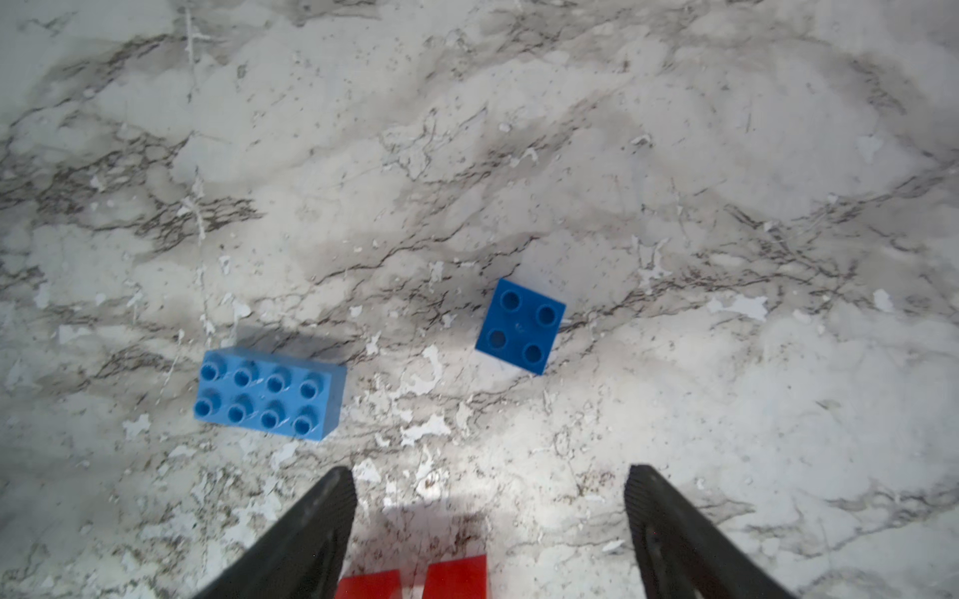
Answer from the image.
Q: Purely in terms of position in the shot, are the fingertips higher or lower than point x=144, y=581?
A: In the shot, the fingertips appear higher than point x=144, y=581.
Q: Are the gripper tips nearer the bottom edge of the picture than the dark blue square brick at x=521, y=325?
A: Yes.
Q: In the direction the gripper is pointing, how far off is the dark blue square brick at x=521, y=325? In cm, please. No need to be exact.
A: Around 6 centimetres to go.
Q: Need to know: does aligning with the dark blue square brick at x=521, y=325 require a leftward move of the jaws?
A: no
